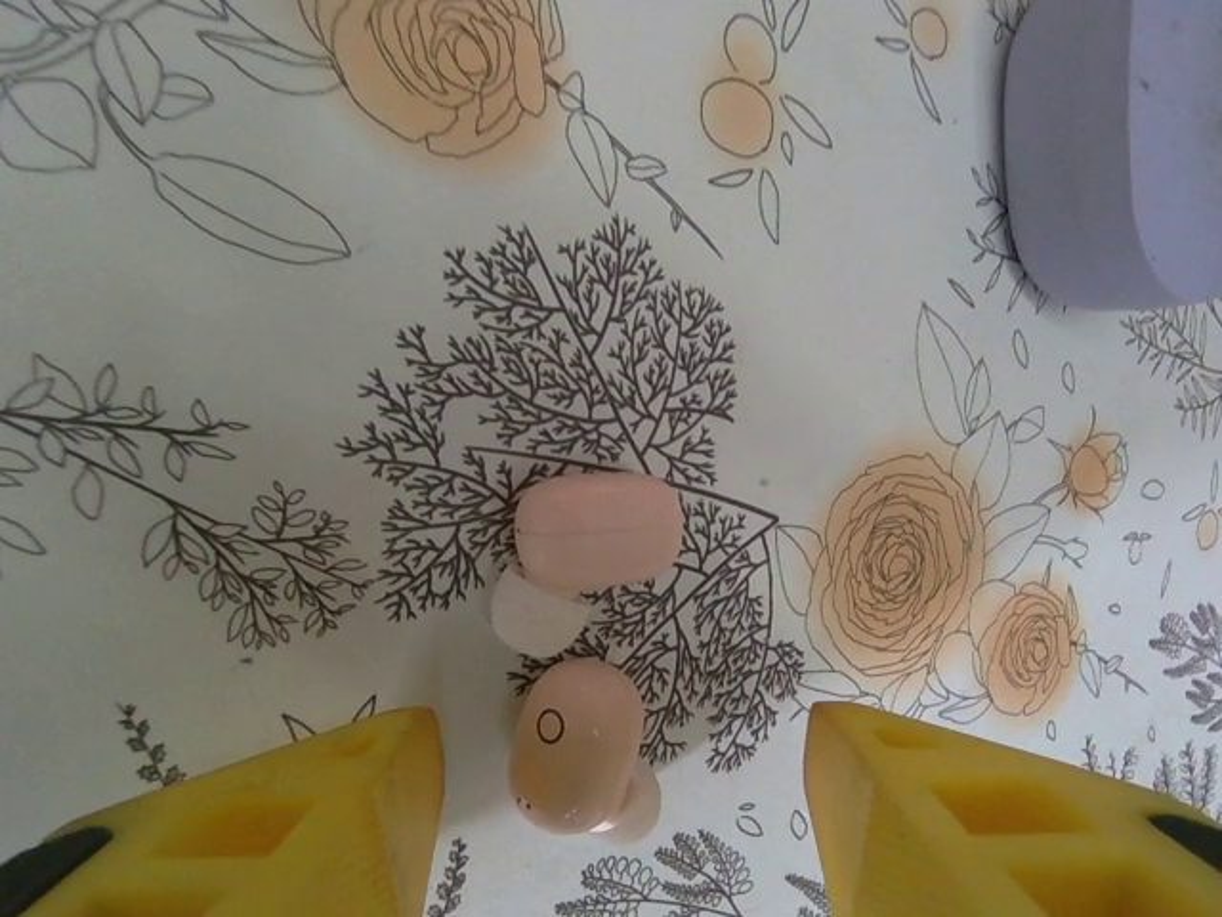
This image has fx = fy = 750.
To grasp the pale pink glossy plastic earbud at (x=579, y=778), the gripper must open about 1.6 centimeters.
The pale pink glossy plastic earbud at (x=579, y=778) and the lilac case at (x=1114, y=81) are 12.5 centimeters apart.
